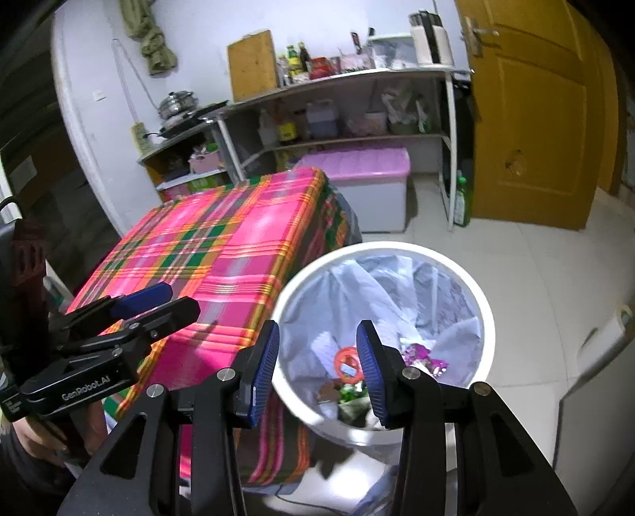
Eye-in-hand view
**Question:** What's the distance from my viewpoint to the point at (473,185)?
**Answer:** 92.3 centimetres

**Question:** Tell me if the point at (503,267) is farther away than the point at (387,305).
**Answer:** yes

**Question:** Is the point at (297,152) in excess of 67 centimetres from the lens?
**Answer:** yes

